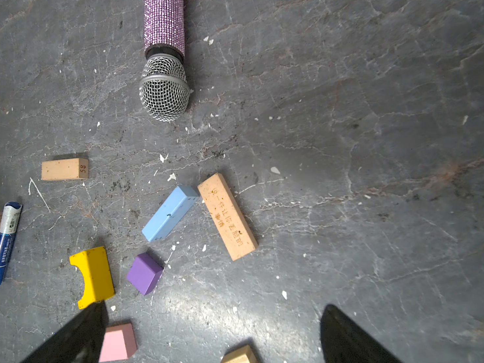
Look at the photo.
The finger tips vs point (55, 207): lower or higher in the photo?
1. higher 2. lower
2
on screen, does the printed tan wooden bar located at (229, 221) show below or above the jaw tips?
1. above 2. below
1
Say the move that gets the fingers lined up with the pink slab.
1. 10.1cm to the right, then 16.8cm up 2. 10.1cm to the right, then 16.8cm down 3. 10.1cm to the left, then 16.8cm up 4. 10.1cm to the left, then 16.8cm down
4
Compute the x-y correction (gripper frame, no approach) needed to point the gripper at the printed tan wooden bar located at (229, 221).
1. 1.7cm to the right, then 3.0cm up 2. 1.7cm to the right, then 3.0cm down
2
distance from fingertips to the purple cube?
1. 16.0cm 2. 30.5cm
1
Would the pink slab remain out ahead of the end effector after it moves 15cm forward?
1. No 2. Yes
1
